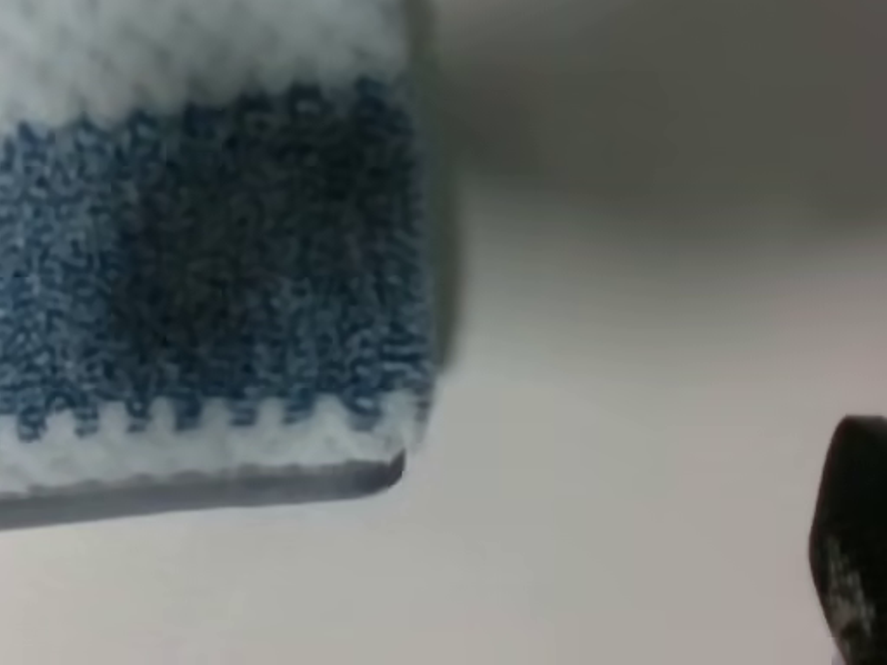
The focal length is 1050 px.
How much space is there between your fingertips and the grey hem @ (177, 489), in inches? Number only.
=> 1.7
